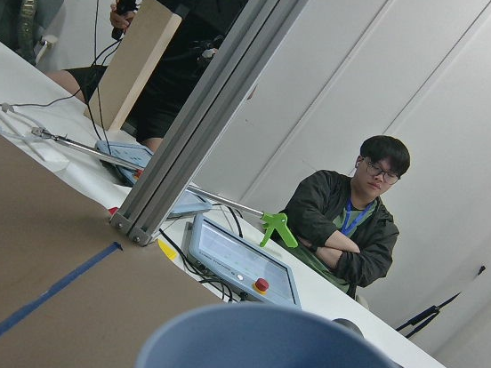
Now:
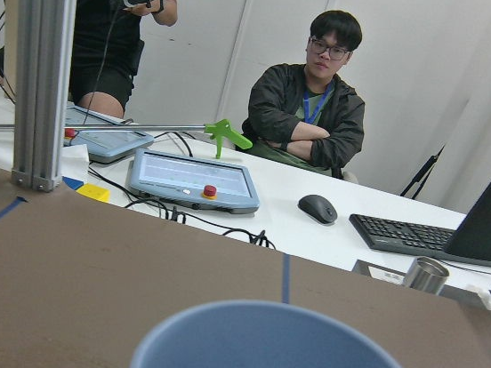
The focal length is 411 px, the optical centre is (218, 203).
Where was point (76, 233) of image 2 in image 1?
[165, 303]
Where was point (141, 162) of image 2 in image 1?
[201, 229]
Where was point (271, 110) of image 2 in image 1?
[314, 210]
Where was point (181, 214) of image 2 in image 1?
[230, 299]
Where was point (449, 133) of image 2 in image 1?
[455, 290]
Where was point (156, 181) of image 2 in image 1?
[213, 255]
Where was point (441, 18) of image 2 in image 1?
[480, 184]
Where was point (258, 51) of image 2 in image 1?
[306, 150]
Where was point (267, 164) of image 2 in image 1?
[303, 269]
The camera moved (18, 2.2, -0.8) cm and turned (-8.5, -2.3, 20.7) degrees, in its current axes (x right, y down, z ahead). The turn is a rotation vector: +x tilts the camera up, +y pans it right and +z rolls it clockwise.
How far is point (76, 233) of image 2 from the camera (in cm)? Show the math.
Same point in image 1: (165, 303)
Lens distortion: small
Without the rotation = (165, 303) rotated by (8.5, 2.3, -20.7) degrees = (209, 250)
Parallax in x = 209 - 76 = 133 px
Pixels from centre = 209 - 218 = -9 px
Depth = (focal length × move right - pixels from centre × move ahead) / parallax = (411 × 18 - (-9) × (-0.8)) / 133 = (7398 - 7.2) / 133 = 7390.8 / 133 = 55.6 cm
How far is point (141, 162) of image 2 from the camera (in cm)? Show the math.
Same point in image 1: (201, 229)
Lens distortion: small
Without the rotation = (201, 229) rotated by (8.5, 2.3, -20.7) degrees = (217, 171)
Parallax in x = 217 - 141 = 76 px
Pixels from centre = 217 - 218 = -1 px
Depth = (focal length × move right - pixels from centre × move ahead) / parallax = (411 × 18 - (-1) × (-0.8)) / 76 = (7398 - 0.8) / 76 = 7397.2 / 76 = 97.3 cm
